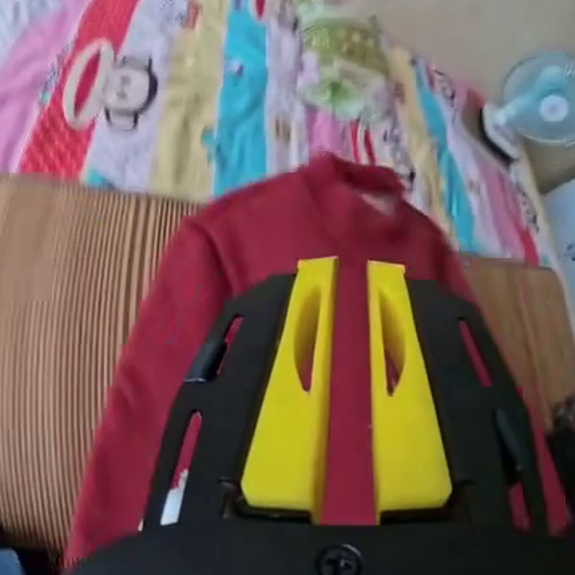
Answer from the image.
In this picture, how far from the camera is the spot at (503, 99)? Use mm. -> It's about 1071 millimeters away.
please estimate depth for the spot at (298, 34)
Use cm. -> Its depth is about 87.9 centimeters.
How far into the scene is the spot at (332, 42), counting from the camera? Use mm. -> About 863 millimeters.
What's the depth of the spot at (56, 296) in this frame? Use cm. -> Looks like 45.2 centimeters.
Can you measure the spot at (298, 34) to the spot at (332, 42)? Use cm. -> I'd say 9.6 centimeters.
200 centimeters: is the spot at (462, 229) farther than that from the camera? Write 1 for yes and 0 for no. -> 0
